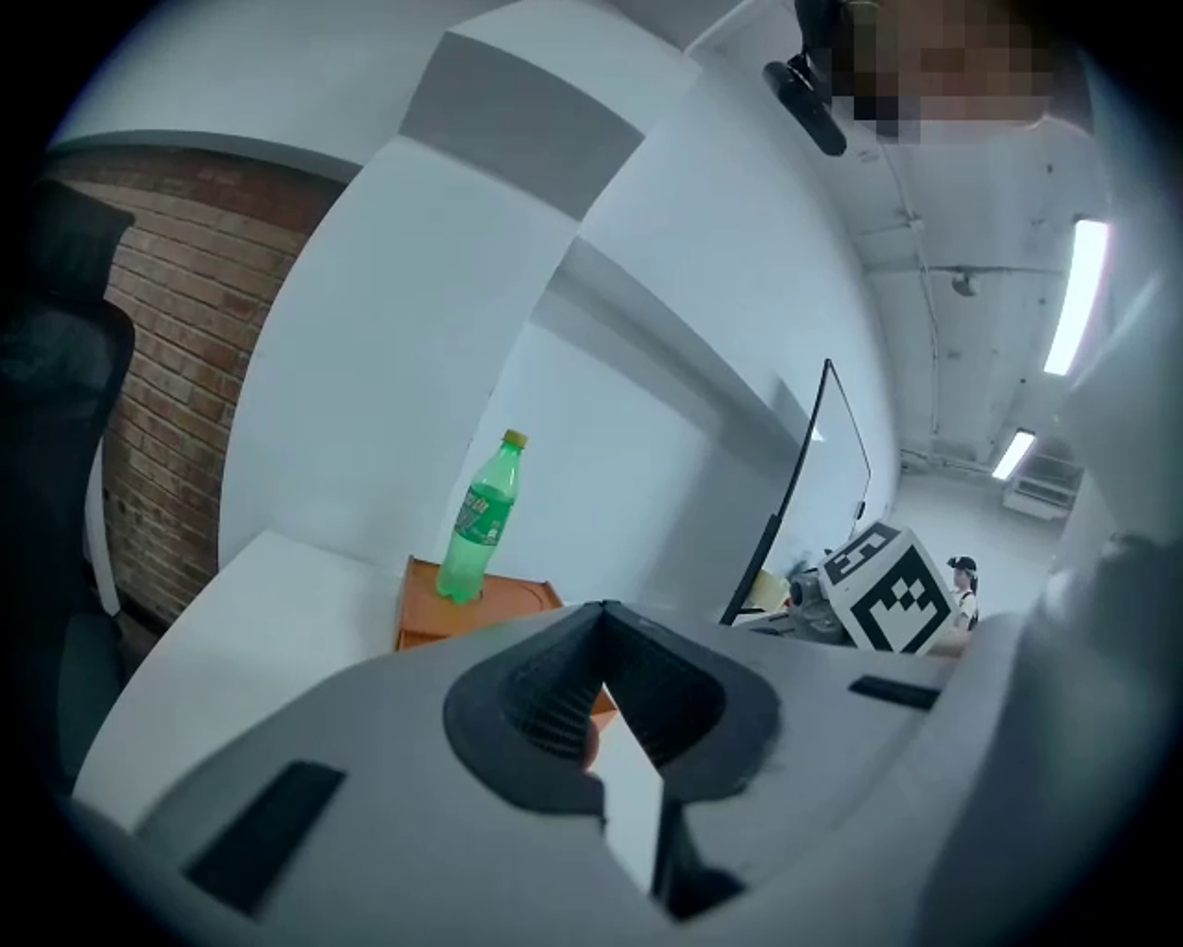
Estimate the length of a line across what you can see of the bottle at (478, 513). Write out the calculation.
Real size ≈ 5.8 cm
Edge pixels: (461, 507), (505, 523)
Size in the image = √((505 − 461)² + (523 − 507)²) = 47 px
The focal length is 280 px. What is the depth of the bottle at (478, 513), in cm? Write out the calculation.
Distance from the camera = focal length × real size ÷ size in the image = 280 × 5.8 ÷ 47 = 34.6 cm
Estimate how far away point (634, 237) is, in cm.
51.4
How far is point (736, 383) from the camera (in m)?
0.81
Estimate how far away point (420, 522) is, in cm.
42.7
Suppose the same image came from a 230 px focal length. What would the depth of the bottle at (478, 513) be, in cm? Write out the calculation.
Distance from the camera = focal length × real size ÷ size in the image = 230 × 5.8 ÷ 47 = 28.4 cm
